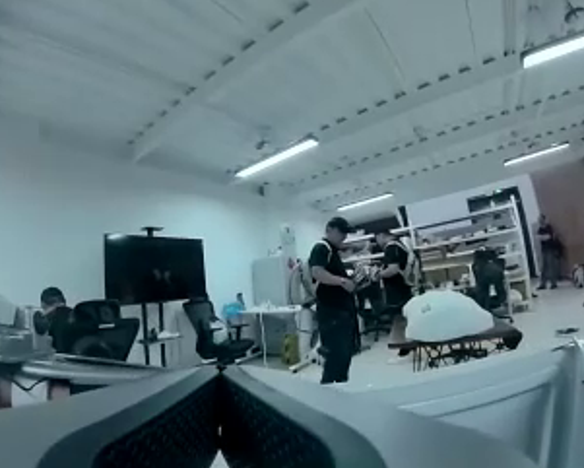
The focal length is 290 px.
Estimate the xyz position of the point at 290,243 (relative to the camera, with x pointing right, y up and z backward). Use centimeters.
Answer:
(-2.4, -14.4, -444.5)

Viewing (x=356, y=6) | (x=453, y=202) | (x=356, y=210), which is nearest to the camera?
(x=356, y=6)

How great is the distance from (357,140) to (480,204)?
2.061 meters

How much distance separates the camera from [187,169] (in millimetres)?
4065

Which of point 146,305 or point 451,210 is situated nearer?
point 146,305

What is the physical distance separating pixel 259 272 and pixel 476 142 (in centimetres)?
382.3

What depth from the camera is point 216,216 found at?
14.233ft

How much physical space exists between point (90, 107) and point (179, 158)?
5.020ft

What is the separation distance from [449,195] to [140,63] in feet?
14.391

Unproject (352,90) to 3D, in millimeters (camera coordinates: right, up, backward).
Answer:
(671, 1493, -2979)

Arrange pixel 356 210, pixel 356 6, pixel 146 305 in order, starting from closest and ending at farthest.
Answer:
pixel 356 6
pixel 146 305
pixel 356 210

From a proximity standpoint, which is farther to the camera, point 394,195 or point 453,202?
point 394,195

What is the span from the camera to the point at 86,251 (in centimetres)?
280.3

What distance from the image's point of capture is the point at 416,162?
14.568ft

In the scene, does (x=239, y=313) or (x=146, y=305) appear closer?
(x=146, y=305)

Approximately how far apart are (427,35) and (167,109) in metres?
2.585

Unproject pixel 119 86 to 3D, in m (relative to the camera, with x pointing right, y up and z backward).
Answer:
(-1.542, 1.391, -2.250)

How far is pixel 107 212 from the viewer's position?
305.3 centimetres

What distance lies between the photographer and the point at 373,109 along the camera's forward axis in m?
3.358

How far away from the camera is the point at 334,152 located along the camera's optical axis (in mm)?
4153

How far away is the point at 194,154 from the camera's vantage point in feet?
12.540

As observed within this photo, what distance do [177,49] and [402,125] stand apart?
2859 millimetres

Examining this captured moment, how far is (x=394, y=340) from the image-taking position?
1411 mm
